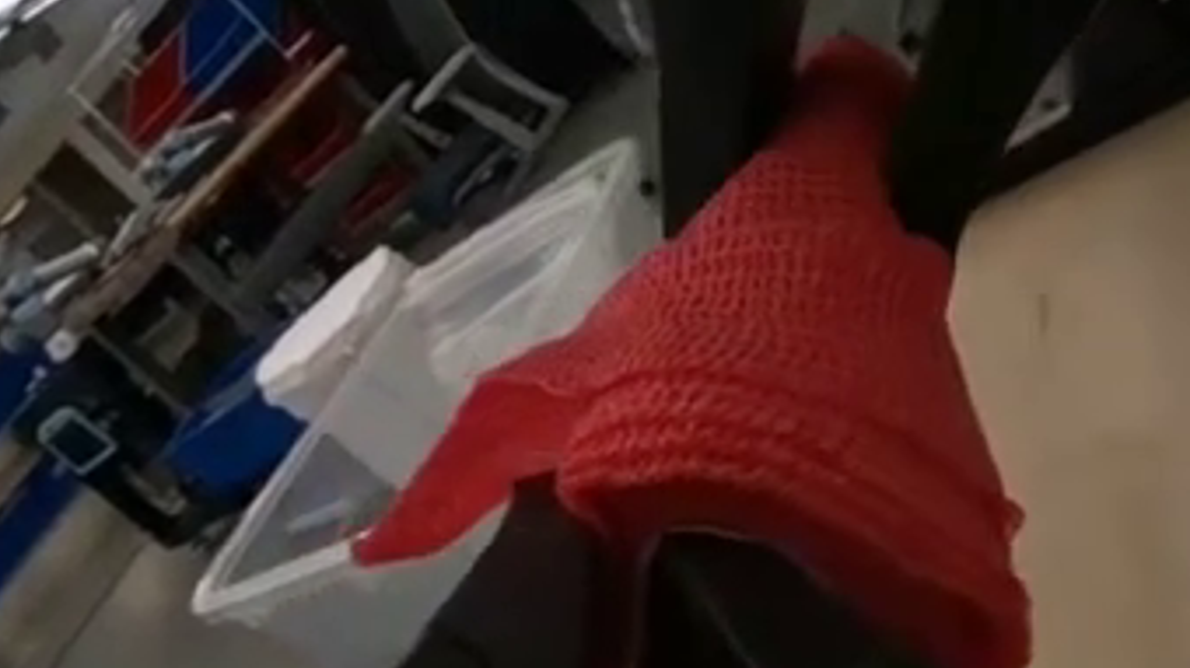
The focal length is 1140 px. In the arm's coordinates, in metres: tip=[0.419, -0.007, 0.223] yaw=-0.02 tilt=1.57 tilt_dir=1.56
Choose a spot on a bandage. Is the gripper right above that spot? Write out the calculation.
Bandage: at (810, 410)
Where the gripper would land: (640, 542)
Gap right in the picture: about 0.021 m
Gap up in the picture: about -0.009 m (measured in the arm's xy plane; from this camera angle, the point appears above the landing spot)
Picture right, in the arm's axes = (cos(yaw), sin(yaw)) = (cos(-0.02), sin(-0.02)) = (1.000, -0.020)
Picture up, in the arm's axes = (-sin(yaw), cos(yaw)) = (0.020, 1.000)
Move = gap right * picture right + gap up * picture up = 0.021 * (1.000, -0.020) + (-0.009) * (0.020, 1.000) = (0.021, -0.009) m
New position = tip + move = (0.419, -0.007) + (0.021, -0.009) = (0.440, -0.016) m
Distance to move = sqrt(0.021^2 + (-0.009)^2) = 0.023 m
Lined up (within 0.02 m)? 0.023 >= 0.02, so no
